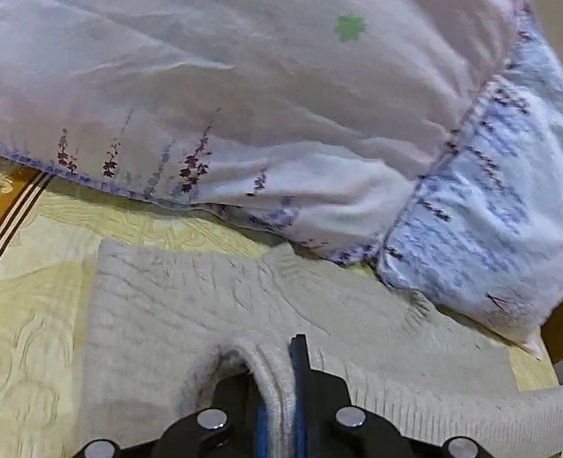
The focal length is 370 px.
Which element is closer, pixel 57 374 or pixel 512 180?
pixel 57 374

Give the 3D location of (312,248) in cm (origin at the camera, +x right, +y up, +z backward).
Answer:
(3.0, -1.9, -36.0)

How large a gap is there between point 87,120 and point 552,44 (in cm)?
52.6

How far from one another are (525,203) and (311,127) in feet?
0.963

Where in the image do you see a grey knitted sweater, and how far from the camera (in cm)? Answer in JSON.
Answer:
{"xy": [164, 322], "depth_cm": 22.3}

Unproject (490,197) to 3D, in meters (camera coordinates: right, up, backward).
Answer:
(0.241, 0.040, -0.372)

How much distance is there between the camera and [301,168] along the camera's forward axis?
0.992 feet

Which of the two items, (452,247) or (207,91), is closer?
(207,91)

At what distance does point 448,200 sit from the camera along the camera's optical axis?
37.2 centimetres

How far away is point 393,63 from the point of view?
0.838ft

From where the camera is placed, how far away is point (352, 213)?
334 mm

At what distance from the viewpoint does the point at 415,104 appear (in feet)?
0.968

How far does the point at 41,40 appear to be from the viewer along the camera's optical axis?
6.66 inches

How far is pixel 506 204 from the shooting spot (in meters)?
0.374

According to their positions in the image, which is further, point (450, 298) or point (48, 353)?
point (450, 298)

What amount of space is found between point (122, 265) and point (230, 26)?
170 millimetres

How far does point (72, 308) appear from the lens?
201 millimetres

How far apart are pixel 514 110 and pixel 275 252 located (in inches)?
12.59
